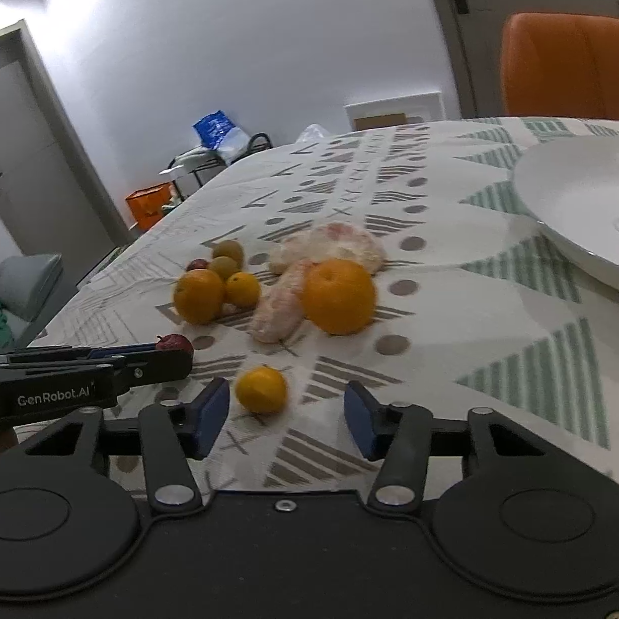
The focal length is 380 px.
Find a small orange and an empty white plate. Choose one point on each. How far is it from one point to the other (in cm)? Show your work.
Small orange: at (260, 391), depth ≈ 17.8 cm
Empty white plate: at (576, 207), depth ≈ 20.9 cm
Difference across the image ≈ 25.2 cm
Depth difference = 20.9 - 17.8 = 3.1 cm
Straight-line distance = √(difference across the image² + depth difference²) = √(25.2² + 3.1²) = 25.4 cm
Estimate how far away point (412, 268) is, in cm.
23.2
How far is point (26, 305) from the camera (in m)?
1.319
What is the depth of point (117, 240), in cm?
277.7
